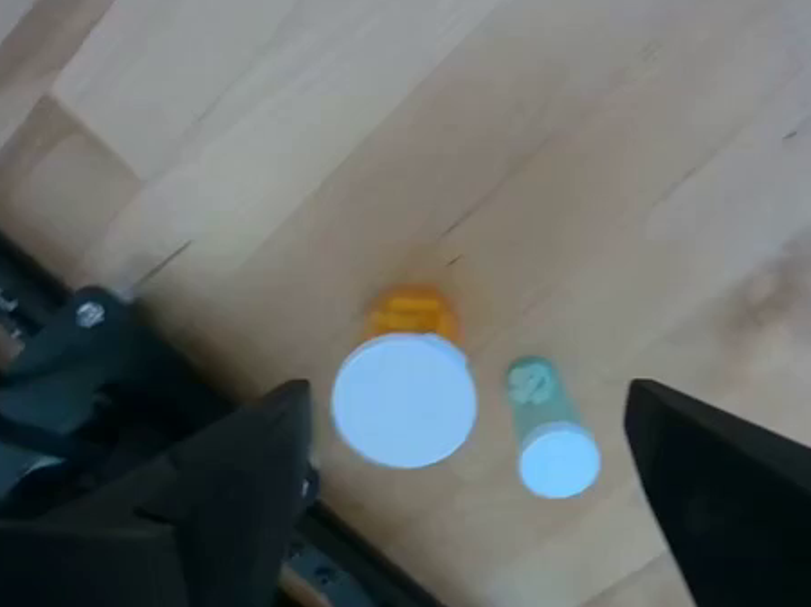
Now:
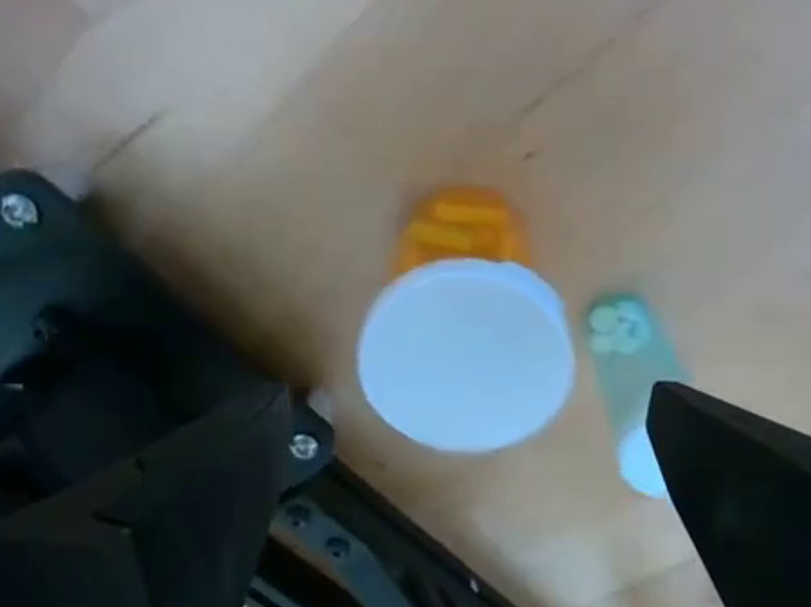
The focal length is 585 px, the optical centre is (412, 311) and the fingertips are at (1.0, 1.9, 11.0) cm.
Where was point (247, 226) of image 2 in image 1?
[253, 318]
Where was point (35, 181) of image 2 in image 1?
[100, 293]
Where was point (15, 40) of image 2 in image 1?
[92, 198]
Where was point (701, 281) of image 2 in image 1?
[587, 346]
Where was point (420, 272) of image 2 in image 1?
[371, 343]
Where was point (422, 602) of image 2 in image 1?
out of view
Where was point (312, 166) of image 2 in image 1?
[300, 273]
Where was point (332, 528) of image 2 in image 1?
[321, 559]
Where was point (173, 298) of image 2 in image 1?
[198, 373]
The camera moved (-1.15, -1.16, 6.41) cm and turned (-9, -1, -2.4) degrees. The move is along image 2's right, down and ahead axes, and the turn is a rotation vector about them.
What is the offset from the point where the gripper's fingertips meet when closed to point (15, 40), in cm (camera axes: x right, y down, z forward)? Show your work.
In image 1: (92, 198)
Lens distortion: small
With the camera's turn undone = (92, 198) rotated by (9, 1, 2.4) degrees = (98, 87)
Shift in x = 98 - 15 = 83 px
Pixels from centre = 98 - 412 = -314 px
Depth = (focal length × move right - pixels from centre × move ahead) / shift = (585 × (-1.15) - (-314) × 6.41) / 83 = (-672.75 - (-2012.74)) / 83 = 1339.99 / 83 = 16.1 cm
Right of the camera ≈ -11.1 cm
Down from the camera ≈ -7.6 cm
From the fingertips = (right, down, depth) - fingertips = (-11.1, -7.6, 16.1) - (1.0, 1.9, 11.0) = (-12.1, -9.5, 5.1) cm
Would the fingertips close on that exact spot? no
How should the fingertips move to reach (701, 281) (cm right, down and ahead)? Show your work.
In image 1: (587, 346)
Lens distortion: small
With the camera's turn undone = (587, 346) rotated by (9, 1, 2.4) degrees = (599, 261)
Shift in x = 599 - 701 = -102 px
Pixels from centre = 599 - 412 = 187 px
Depth = (focal length × move right - pixels from centre × move ahead) / shift = (585 × (-1.15) - 187 × 6.41) / (-102) = (-672.75 - 1198.67) / (-102) = -1871.42 / (-102) = 18.3 cm
Right of the camera = (x - centre x) × depth / focal length = (701 - 412) × 18.3 / 585 = 9.0 cm
Down from the camera = (y - centre y) × depth / focal length = (281 - 311) × 18.3 / 585 = -0.9 cm
From the fingertips = (right, down, depth) - fingertips = (9.0, -0.9, 18.3) - (1.0, 1.9, 11.0) = (8.0, -2.8, 7.3) cm
Would the fingertips close on that exact spot? no
